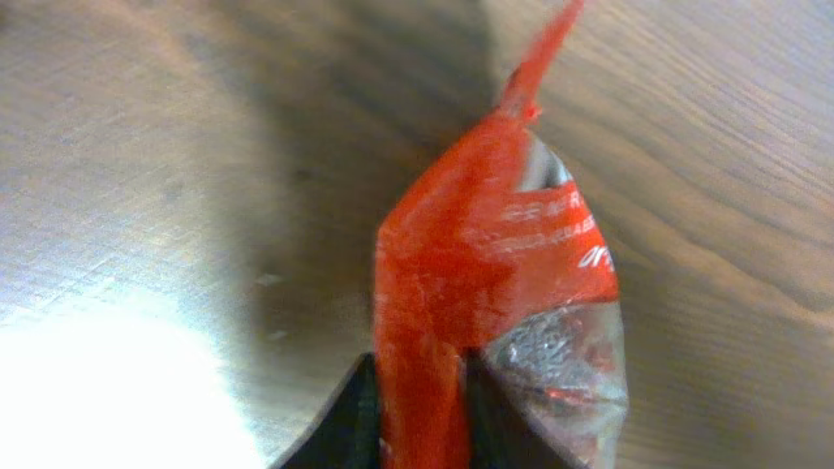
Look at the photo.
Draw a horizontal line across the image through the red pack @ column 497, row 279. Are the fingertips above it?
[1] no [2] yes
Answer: 1
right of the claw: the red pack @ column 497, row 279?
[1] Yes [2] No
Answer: 1
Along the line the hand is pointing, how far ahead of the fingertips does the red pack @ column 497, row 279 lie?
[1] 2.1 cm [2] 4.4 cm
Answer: 2
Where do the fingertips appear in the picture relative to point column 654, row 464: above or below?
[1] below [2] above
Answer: 2
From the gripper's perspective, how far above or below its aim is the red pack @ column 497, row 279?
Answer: 0.2 cm up
